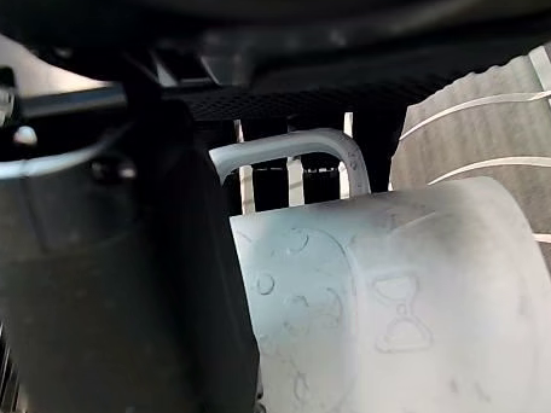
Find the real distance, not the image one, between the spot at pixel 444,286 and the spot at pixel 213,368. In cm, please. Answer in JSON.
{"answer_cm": 5.8}
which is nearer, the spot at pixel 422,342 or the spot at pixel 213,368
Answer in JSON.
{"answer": "spot at pixel 213,368"}
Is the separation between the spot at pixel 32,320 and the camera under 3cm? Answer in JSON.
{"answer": false}
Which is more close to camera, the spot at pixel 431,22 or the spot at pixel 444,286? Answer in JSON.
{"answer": "spot at pixel 431,22"}
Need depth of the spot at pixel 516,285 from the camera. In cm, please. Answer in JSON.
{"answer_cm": 8.4}
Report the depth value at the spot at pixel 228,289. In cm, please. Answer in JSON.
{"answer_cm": 6.8}
